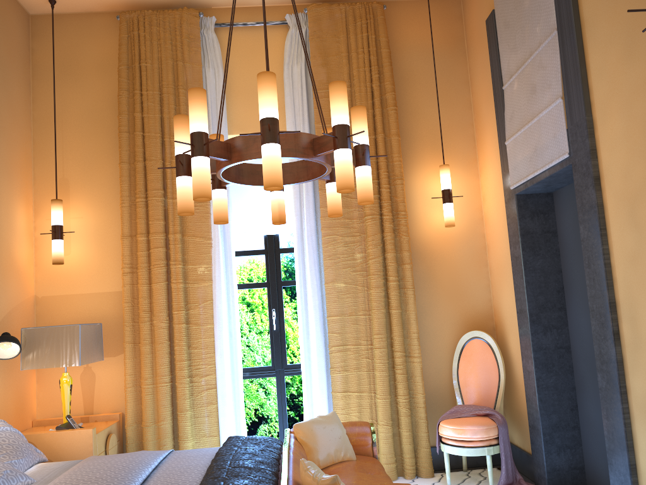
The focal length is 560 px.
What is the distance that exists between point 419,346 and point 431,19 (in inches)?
117

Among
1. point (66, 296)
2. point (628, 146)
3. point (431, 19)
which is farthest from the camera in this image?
point (431, 19)

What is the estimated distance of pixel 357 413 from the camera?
4.60 meters

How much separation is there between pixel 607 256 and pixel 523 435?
1.97m

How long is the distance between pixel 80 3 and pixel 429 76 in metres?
3.14

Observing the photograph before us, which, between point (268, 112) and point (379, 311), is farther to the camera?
point (379, 311)

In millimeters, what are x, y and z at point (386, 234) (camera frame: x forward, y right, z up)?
(4701, 533, 165)

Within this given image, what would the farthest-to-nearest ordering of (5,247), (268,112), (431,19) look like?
(431,19)
(5,247)
(268,112)

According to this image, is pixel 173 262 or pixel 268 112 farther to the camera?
pixel 173 262

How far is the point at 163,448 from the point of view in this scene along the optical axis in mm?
4409

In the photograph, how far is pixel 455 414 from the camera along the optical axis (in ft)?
14.3

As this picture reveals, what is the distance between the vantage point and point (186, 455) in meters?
3.56

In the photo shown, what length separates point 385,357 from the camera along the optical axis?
4.58m

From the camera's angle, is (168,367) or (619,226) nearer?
(619,226)

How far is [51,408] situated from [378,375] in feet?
8.89

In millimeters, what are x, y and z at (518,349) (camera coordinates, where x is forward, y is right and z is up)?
(4401, 1541, -749)

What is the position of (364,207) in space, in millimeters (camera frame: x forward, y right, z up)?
(4747, 356, 397)

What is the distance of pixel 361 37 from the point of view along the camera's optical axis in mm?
4905

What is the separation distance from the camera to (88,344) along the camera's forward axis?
4.16 m

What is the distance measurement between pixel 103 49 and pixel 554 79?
378cm

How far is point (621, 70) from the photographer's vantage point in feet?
9.37

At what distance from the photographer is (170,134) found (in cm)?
472

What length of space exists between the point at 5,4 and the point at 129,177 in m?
1.68
